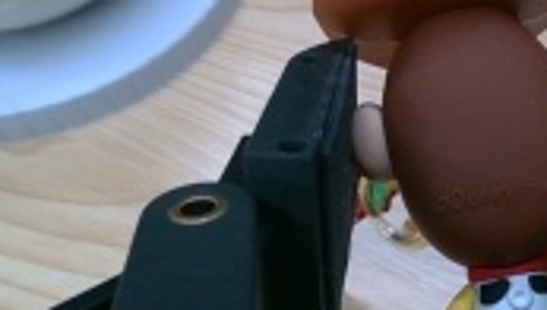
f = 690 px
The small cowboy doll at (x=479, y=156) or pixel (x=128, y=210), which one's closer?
Of pixel (x=128, y=210) and the small cowboy doll at (x=479, y=156), the camera is closer to the small cowboy doll at (x=479, y=156).
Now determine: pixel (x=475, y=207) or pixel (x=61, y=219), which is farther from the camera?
Of pixel (x=475, y=207) and pixel (x=61, y=219), the one sitting further away is pixel (x=61, y=219).
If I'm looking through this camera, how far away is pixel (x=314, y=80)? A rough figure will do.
Measured from the camera, pixel (x=314, y=80) is 9 cm away.
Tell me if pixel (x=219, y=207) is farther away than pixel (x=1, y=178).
no
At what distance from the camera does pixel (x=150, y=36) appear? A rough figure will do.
Looking through the camera, pixel (x=150, y=36) is about 28 cm away.
